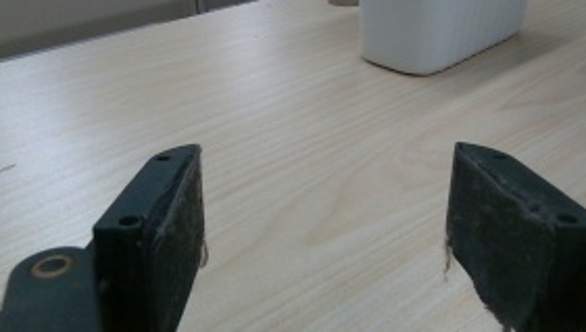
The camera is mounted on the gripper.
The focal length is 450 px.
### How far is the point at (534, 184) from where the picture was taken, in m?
~0.081m.

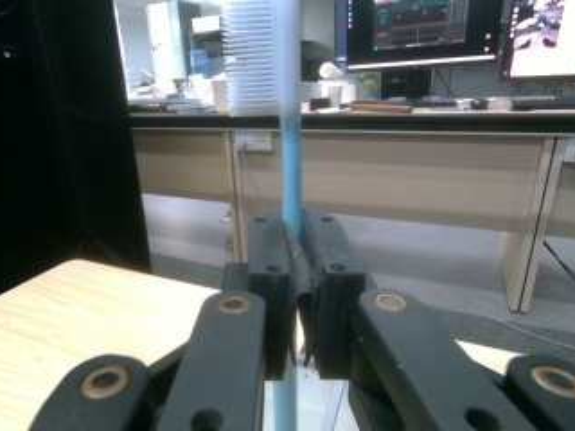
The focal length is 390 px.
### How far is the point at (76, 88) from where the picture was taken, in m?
~1.302m.

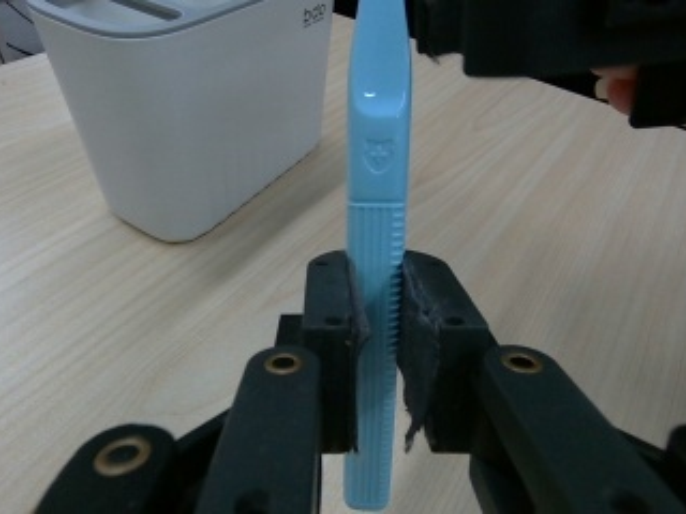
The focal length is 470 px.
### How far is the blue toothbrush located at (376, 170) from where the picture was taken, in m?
~0.078m.

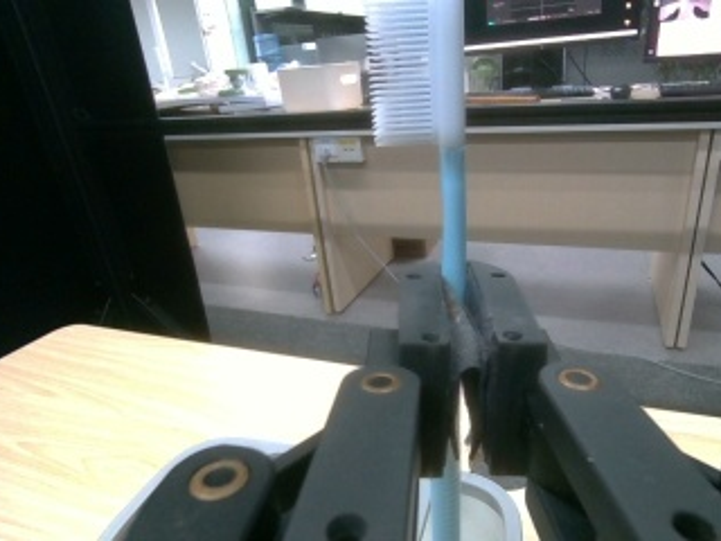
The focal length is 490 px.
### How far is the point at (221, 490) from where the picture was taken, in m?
~0.055m.

